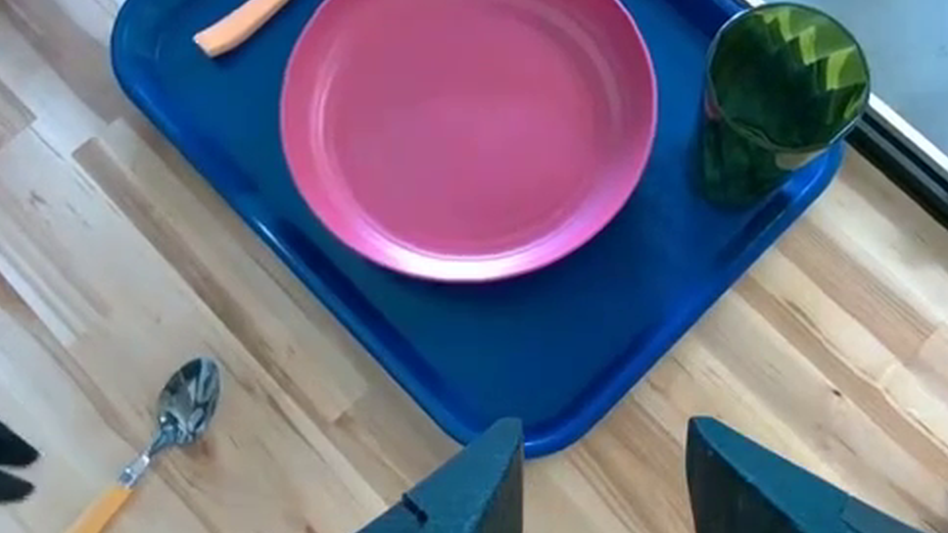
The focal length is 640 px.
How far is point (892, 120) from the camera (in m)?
0.448
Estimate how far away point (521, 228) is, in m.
0.435
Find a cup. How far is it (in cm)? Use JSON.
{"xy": [786, 96], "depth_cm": 39.3}
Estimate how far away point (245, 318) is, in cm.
43.8
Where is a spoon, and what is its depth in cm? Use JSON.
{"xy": [190, 392], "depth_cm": 41.7}
